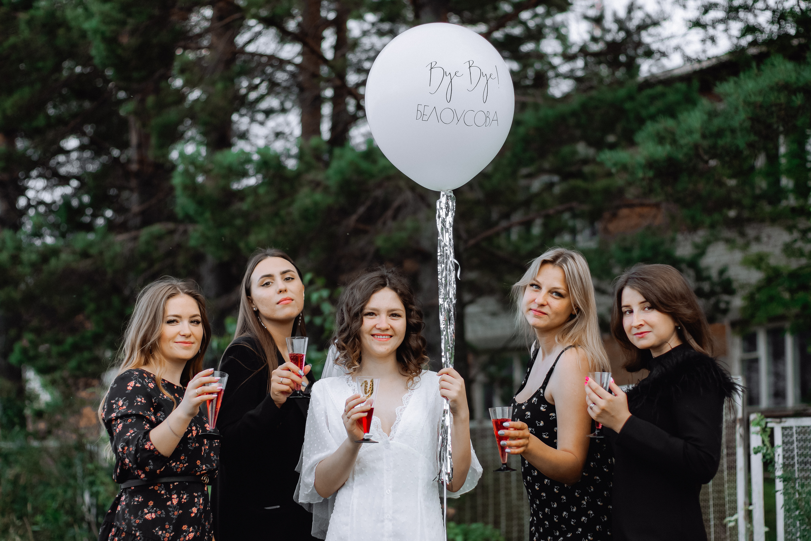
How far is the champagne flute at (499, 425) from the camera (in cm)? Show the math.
Edges: (500, 406), (503, 471)
True size: about 16.8 cm
Size in the image = sqrt((503 - 500)^2 + (471 - 406)^2) = 65 px
Focal length: about 1690 px
Depth = focal length * true size / size in the image = 1690 * 16.8 / 65 = 436.8 cm
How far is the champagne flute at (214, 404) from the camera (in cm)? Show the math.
Edges: (219, 371), (206, 437)
True size: about 17.1 cm
Size in the image = sqrt((219 - 206)^2 + (437 - 371)^2) = 67 px
Depth = focal length * true size / size in the image = 1690 * 17.1 / 67 = 431.3 cm
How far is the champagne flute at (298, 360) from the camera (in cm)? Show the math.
Edges: (299, 336), (299, 392)
True size: about 15.0 cm
Size in the image = 392 - 336 = 56 px
Depth = focal length * true size / size in the image = 1690 * 15.0 / 56 = 452.7 cm
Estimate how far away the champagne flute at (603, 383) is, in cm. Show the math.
Edges: (599, 371), (601, 437)
True size: about 17.0 cm
Size in the image = sqrt((601 - 599)^2 + (437 - 371)^2) = 66 px
Depth = focal length * true size / size in the image = 1690 * 17.0 / 66 = 435.3 cm
